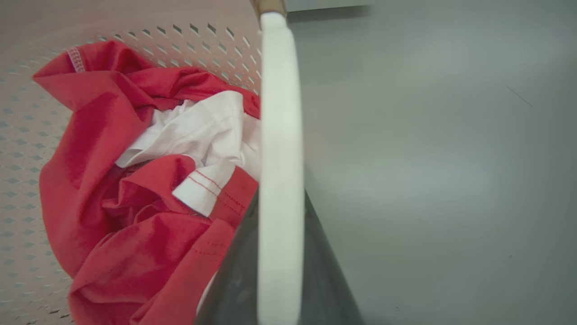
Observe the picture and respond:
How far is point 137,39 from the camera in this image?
0.536 ft

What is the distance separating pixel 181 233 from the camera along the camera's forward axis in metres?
0.162

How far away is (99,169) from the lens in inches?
5.73

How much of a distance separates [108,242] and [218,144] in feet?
0.328

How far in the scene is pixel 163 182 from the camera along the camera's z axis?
158 millimetres

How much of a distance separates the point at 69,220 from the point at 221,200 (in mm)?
101

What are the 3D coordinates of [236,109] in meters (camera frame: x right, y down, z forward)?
(-0.041, -0.054, 0.170)

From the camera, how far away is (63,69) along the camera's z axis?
14.6 cm

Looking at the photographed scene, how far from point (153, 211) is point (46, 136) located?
12.9 centimetres

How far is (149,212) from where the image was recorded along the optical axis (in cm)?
17.1

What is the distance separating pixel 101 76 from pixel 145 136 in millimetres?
48

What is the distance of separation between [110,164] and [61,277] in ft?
0.353

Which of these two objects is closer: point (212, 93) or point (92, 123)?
point (92, 123)

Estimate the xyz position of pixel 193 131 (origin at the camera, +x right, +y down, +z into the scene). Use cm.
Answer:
(-7.4, -3.7, 16.9)

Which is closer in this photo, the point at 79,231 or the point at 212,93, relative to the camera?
the point at 79,231

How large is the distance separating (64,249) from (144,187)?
0.068 m

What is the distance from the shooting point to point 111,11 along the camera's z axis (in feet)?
0.472

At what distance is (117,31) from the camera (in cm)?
15.8

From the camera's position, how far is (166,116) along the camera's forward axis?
17.7 centimetres

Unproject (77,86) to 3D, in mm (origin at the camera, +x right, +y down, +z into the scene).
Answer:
(-140, -62, 140)
